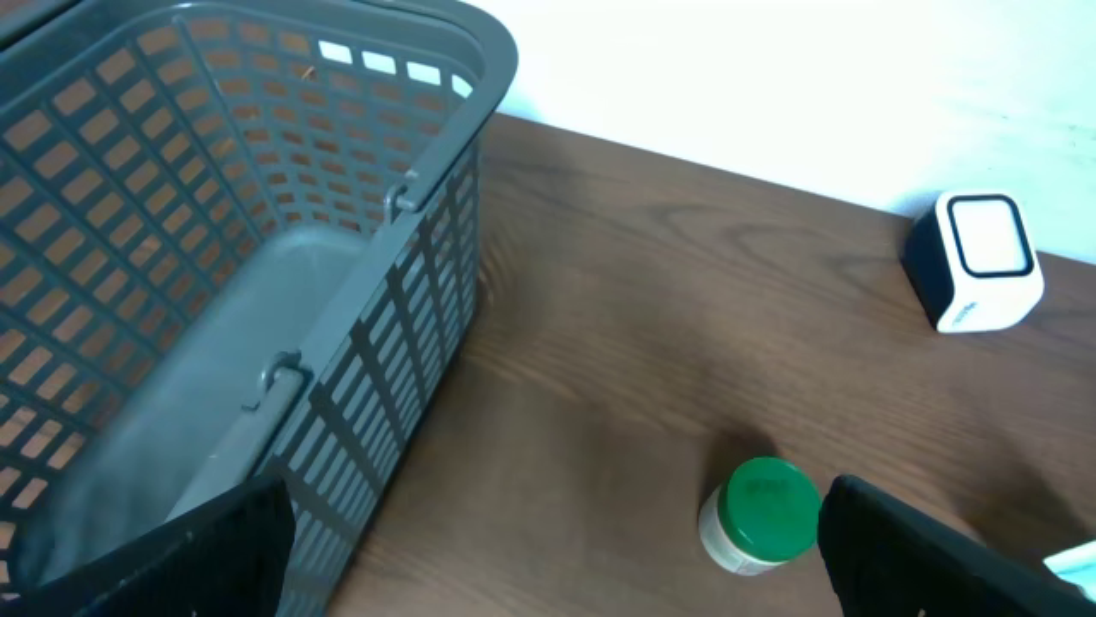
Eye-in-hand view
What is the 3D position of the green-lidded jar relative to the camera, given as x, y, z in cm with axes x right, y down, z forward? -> (13.9, 13.7, 37.2)
